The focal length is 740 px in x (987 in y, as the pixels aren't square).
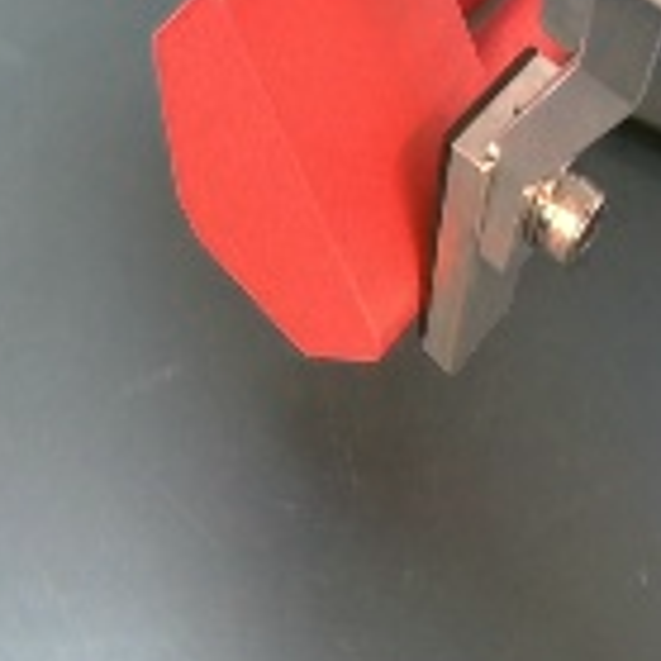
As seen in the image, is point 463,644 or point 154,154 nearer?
point 463,644

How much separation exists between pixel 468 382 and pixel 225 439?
6.9cm

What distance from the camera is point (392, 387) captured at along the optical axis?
0.677ft

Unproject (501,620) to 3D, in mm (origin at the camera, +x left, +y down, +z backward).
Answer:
(-41, 53, -179)

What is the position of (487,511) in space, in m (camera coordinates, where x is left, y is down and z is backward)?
(-0.040, 0.035, -0.192)

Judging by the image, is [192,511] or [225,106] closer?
[225,106]

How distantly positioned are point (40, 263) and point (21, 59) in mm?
71

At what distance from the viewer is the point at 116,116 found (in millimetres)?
245

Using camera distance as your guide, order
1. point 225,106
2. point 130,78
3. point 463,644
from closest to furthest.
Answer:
point 225,106
point 463,644
point 130,78

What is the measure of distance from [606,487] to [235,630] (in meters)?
0.10

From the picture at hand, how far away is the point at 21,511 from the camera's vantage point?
18.0 centimetres

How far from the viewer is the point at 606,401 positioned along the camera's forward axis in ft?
0.69

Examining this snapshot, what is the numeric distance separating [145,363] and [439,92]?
11.0 cm

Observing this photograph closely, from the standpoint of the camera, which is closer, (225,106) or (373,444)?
(225,106)

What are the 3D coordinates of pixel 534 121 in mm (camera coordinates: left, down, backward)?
(-28, -22, -103)

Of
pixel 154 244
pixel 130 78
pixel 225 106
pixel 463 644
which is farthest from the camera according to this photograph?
pixel 130 78

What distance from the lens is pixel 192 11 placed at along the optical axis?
113mm

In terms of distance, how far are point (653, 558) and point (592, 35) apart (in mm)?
127

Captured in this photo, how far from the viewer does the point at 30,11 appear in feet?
0.87

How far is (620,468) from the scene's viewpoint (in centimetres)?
20.1

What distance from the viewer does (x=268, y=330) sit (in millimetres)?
212

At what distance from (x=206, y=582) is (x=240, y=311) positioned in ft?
0.20

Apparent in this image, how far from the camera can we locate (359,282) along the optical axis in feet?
0.40
